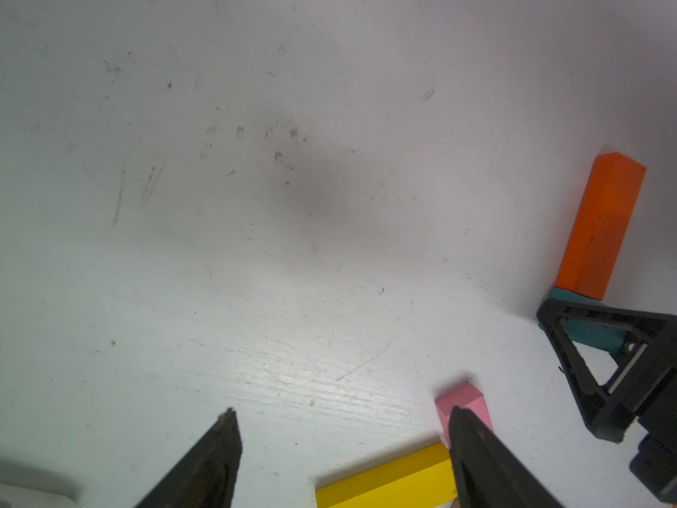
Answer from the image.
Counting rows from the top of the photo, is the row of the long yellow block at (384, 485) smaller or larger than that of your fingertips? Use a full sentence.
The row number is larger for the long yellow block at (384, 485).
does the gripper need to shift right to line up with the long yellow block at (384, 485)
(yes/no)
yes
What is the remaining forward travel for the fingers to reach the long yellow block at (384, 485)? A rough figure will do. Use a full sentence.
Counting only the direction the gripper points, the long yellow block at (384, 485) is ahead of the jaw tips by 4 cm.
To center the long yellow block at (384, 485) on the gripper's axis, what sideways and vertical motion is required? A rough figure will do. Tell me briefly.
You'd move 2 cm right and 11 cm down.
